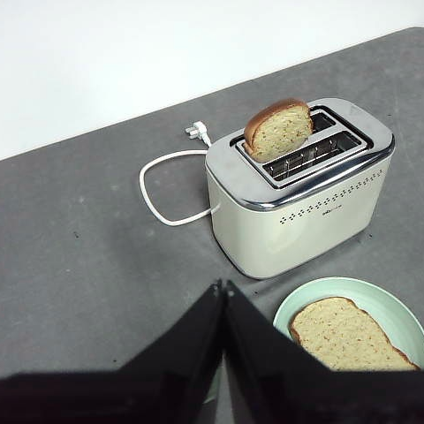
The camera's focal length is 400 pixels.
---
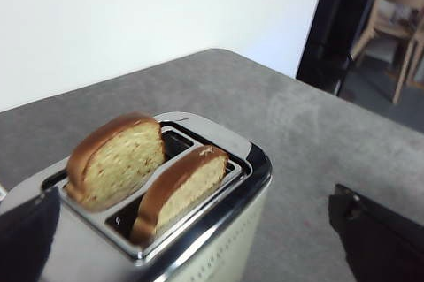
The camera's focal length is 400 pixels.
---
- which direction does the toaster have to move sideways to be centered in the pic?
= right
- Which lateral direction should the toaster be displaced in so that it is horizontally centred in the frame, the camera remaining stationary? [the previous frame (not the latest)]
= left
